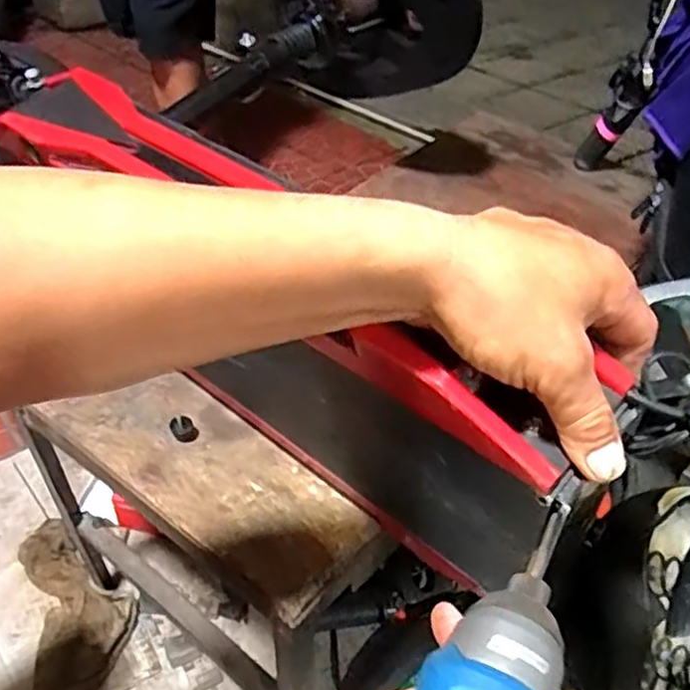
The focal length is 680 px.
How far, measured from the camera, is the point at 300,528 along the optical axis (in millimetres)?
514

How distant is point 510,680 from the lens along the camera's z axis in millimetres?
247

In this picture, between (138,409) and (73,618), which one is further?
(73,618)

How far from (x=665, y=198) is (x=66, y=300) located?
59.7cm

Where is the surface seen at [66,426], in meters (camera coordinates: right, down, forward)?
(-0.244, 0.072, 0.588)

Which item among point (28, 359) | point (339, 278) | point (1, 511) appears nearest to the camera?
point (28, 359)

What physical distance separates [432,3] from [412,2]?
22 millimetres

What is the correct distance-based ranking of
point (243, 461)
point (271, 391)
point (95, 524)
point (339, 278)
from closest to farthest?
point (339, 278), point (271, 391), point (243, 461), point (95, 524)

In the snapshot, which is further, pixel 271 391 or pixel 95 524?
pixel 95 524

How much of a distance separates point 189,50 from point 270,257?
4.379ft

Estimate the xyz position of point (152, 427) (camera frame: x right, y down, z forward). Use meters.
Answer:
(-0.169, 0.073, 0.591)

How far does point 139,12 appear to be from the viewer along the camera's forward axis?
1.352 meters

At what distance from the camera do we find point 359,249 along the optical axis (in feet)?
0.873

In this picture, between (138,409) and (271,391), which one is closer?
(271,391)

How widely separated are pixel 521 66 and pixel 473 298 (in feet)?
7.360

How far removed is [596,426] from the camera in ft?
0.993

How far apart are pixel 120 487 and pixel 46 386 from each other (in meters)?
0.323

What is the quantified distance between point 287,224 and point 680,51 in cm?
56.9

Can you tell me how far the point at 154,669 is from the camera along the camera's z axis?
2.569ft

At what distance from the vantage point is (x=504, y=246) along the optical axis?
11.38 inches

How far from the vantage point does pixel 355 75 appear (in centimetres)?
87.0

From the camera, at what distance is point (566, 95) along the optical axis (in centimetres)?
213.0

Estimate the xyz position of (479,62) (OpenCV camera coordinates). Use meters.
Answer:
(0.402, -0.842, 2.159)
